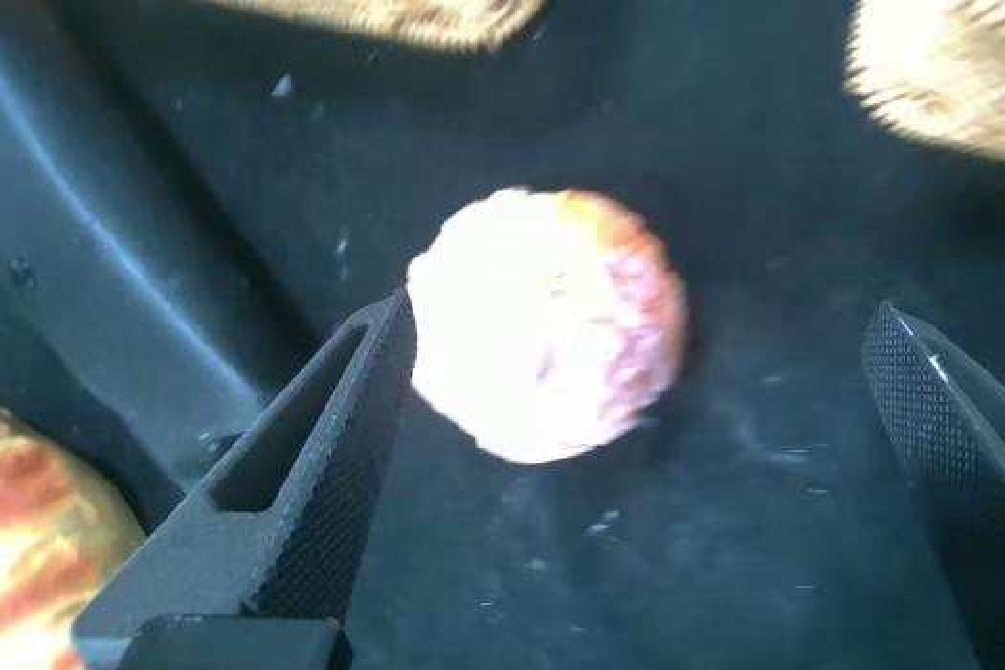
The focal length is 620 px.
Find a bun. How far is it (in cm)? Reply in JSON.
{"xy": [546, 324], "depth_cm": 14.3}
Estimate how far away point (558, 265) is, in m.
0.14
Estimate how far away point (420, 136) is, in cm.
20.0
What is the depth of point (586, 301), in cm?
14.4
